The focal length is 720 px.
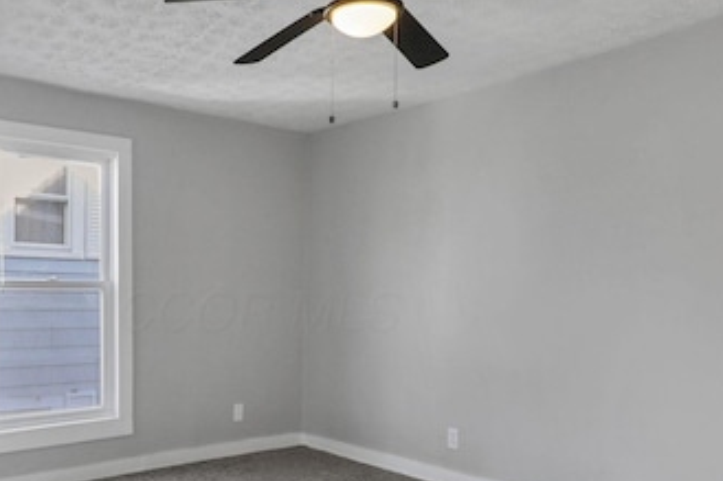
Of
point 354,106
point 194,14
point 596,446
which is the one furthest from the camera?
point 354,106

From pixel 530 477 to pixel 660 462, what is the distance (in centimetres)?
73

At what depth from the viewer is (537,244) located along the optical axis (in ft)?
13.7

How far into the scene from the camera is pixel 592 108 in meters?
3.98

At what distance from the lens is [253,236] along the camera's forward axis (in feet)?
17.1

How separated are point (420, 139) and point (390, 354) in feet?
4.68

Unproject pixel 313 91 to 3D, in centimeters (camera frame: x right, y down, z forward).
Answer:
(-31, -89, 445)

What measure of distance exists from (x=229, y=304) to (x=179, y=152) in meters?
1.11

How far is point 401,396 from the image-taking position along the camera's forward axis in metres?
4.80

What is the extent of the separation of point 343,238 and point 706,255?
2409 millimetres

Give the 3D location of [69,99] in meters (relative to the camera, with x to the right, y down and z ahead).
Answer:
(-1.78, -0.86, 4.28)

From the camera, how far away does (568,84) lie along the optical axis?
13.4ft

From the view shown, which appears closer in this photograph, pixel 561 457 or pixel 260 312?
pixel 561 457

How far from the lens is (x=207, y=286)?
4.93m

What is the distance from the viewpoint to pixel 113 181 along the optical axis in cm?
450

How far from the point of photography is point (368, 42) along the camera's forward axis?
365 centimetres

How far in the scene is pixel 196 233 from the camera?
4891mm

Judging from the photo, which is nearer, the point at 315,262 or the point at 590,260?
the point at 590,260

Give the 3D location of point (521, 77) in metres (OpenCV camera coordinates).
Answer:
(0.87, -0.89, 4.29)

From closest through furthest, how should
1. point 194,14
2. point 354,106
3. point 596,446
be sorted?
point 194,14 → point 596,446 → point 354,106

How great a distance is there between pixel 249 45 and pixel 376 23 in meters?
1.41

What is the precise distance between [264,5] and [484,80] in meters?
1.59

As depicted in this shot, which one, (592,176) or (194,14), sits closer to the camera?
(194,14)
